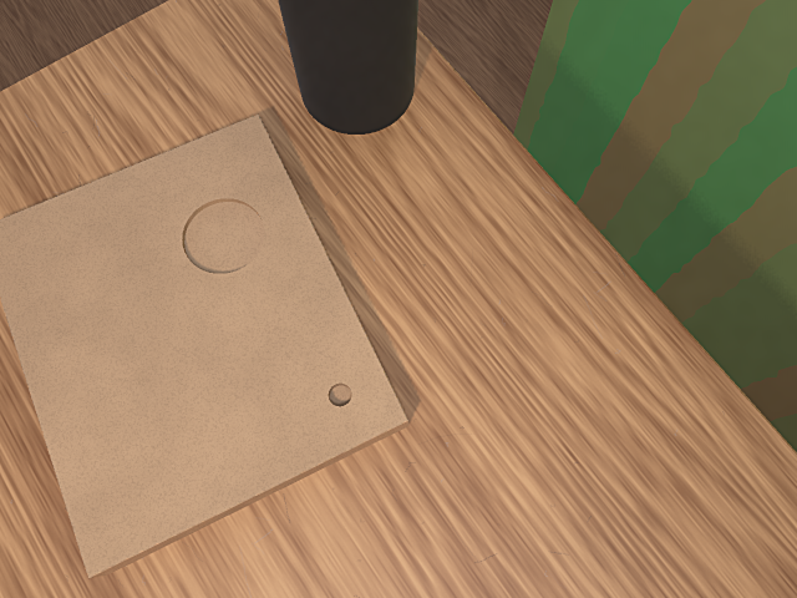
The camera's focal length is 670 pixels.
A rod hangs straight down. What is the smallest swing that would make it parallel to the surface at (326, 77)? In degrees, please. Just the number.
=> 0
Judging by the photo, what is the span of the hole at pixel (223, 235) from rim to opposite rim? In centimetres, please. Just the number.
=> 4
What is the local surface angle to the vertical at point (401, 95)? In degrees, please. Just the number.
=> 1
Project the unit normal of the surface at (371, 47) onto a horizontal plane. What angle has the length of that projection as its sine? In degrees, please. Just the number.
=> 90
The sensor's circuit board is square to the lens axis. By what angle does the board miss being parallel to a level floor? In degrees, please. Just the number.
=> 18
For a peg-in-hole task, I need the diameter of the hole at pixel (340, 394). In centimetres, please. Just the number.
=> 1
